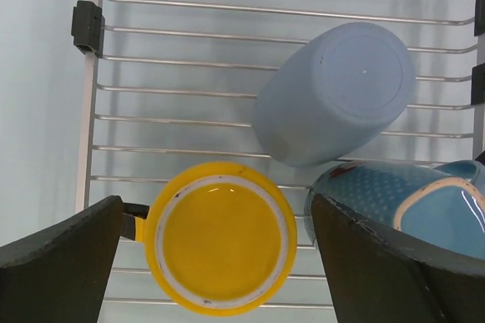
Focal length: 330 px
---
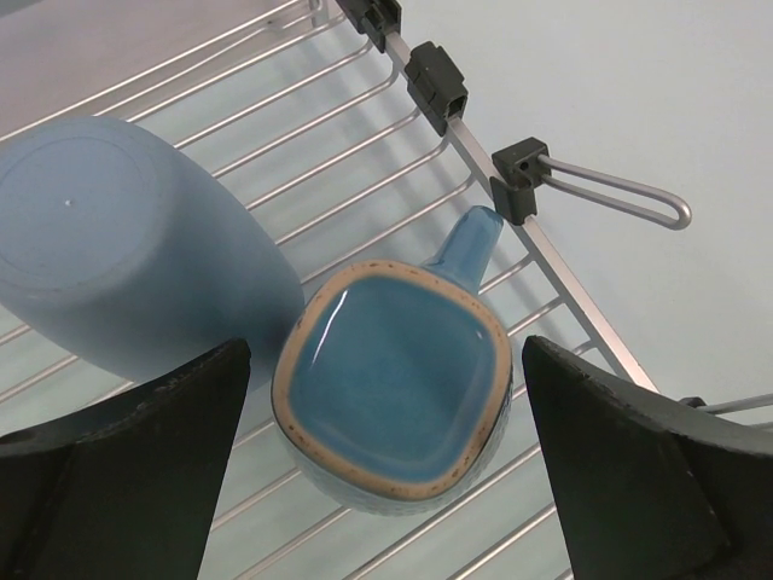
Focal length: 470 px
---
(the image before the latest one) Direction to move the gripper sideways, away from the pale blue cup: left.
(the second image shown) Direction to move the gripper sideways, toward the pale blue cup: left.
